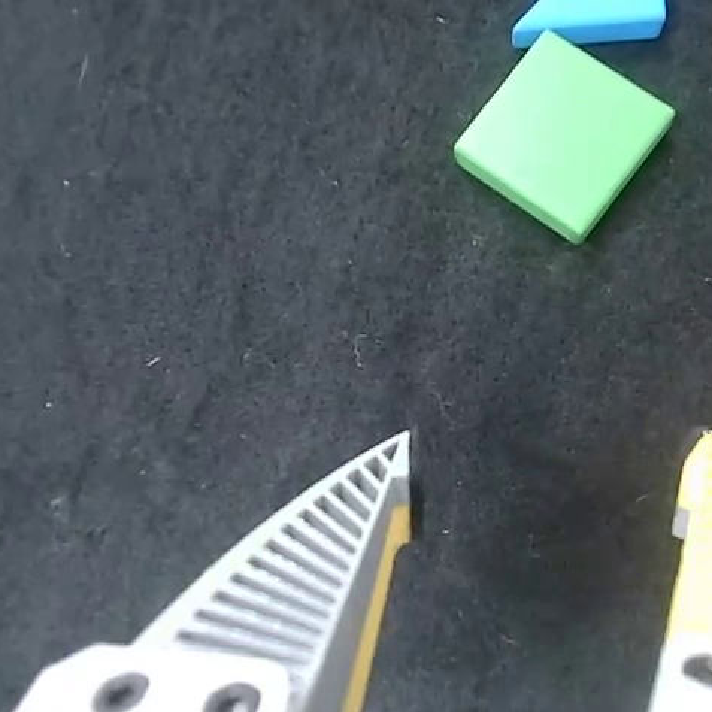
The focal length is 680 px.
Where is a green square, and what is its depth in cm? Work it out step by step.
Location: (566, 130)
Edges: (513, 200), (611, 70)
Apparent span = √((611 − 513)² + (200 − 70)²) = 163 px
Physical span ≈ 3.6 cm
Distance = focal length × physical span ÷ apparent span = 680 × 3.6 ÷ 163 = 15.0 cm
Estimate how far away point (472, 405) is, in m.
0.151
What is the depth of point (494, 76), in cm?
16.3
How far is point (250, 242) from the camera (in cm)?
16.3
